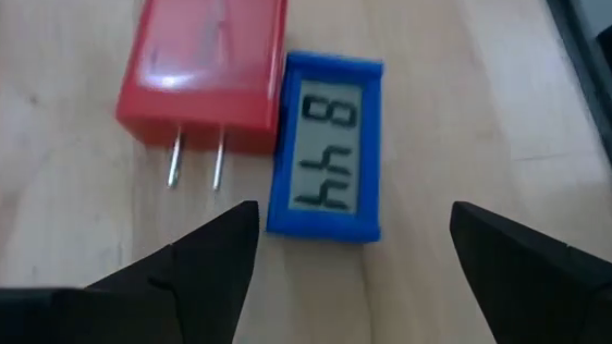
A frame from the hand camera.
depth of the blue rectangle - 115 mm
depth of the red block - 96 mm
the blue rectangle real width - 31 mm
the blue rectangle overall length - 57 mm
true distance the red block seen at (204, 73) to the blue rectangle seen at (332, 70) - 41 mm
